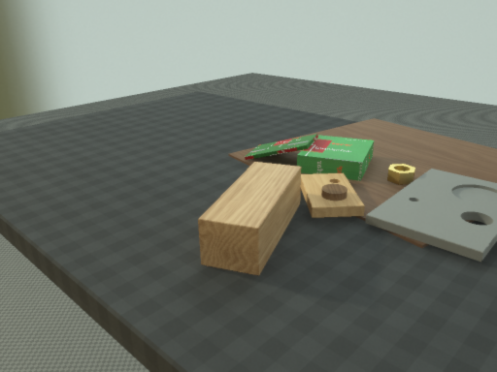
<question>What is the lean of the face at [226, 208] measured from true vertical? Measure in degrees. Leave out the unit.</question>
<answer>90</answer>
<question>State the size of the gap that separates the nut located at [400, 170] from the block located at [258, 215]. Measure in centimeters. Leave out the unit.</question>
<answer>11.0</answer>
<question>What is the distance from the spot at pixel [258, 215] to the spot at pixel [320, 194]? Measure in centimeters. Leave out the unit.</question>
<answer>11.6</answer>
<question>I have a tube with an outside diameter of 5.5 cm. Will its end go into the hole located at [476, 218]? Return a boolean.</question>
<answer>false</answer>
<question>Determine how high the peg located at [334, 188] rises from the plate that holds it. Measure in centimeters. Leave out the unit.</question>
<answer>0.7</answer>
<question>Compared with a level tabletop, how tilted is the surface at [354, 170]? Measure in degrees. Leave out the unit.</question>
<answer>90</answer>
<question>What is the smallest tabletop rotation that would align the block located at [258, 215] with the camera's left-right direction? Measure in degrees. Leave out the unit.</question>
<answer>70</answer>
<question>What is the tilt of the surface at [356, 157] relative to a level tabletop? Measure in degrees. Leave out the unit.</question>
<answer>1</answer>
